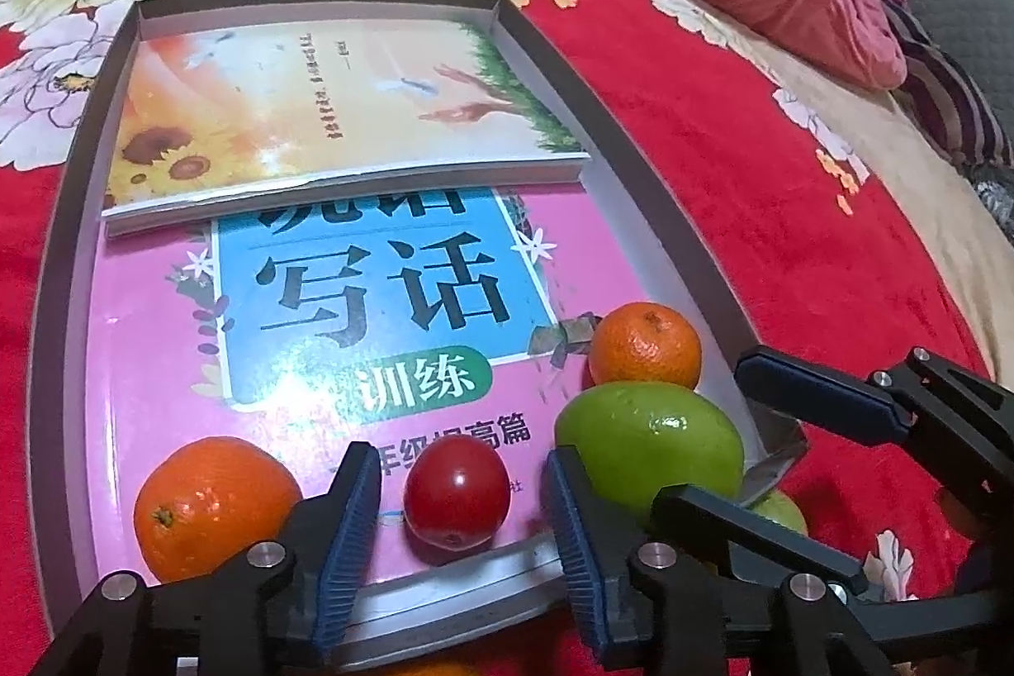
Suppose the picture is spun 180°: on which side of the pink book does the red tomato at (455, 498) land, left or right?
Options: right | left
left
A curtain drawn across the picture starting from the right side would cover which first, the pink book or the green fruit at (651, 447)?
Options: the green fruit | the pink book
the green fruit
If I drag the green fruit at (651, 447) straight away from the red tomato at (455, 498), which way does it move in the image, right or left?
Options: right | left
right
